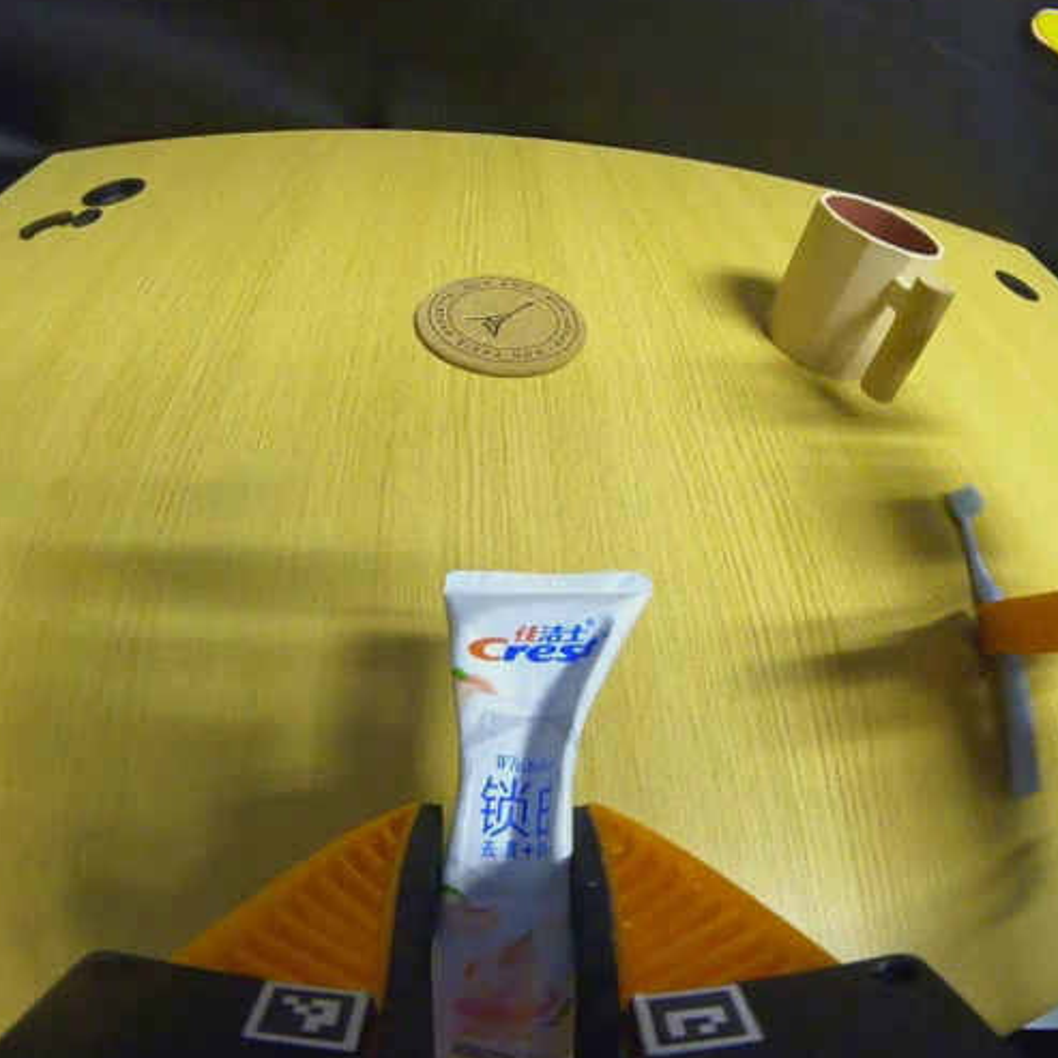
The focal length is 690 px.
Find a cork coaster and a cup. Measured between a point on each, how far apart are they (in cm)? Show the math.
Cork coaster: pixel (501, 325), depth ≈ 34.0 cm
Cup: pixel (863, 303), depth ≈ 31.6 cm
Offset across the image ≈ 19.3 cm
Depth offset = 34.0 - 31.6 = 2.4 cm
Total distance = √(offset across the image² + depth offset²) = √(19.3² + 2.4²) = 19.4 cm
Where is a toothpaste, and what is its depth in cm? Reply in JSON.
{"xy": [539, 625], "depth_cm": 14.8}
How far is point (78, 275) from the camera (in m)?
0.335
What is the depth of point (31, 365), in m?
0.281
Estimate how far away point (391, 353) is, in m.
0.316
